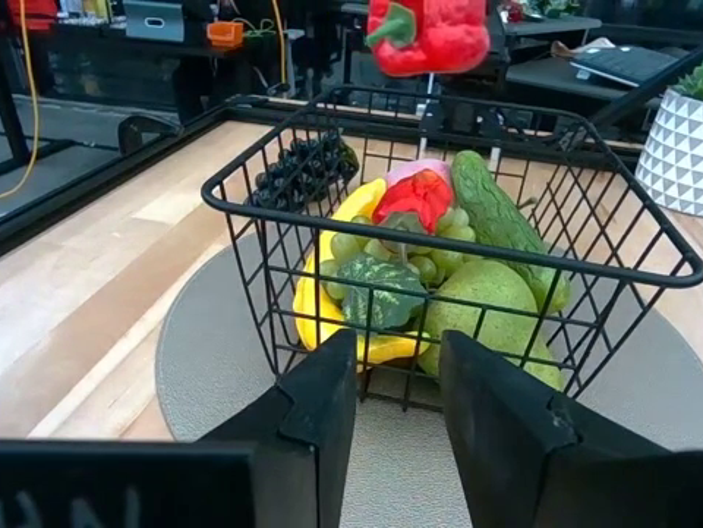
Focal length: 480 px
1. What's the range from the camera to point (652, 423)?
28.3 cm
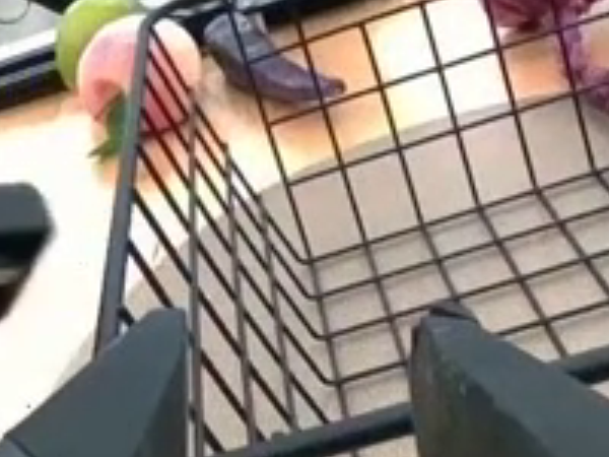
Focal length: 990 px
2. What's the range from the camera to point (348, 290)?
41.4 cm
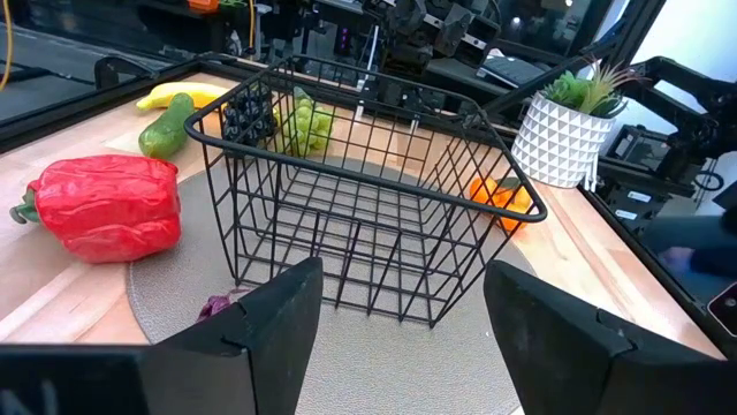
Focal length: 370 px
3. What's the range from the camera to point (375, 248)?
39.8 cm
